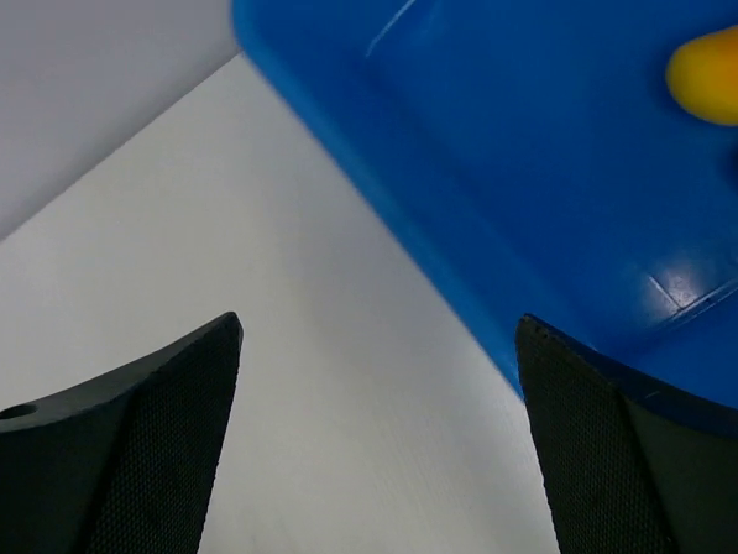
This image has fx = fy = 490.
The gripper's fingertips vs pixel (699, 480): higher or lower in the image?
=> higher
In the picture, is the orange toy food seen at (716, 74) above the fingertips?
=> yes
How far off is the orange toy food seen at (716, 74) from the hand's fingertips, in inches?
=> around 11.2 in
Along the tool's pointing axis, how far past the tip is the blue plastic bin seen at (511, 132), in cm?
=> around 24.3 cm
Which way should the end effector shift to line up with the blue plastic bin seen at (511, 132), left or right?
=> right
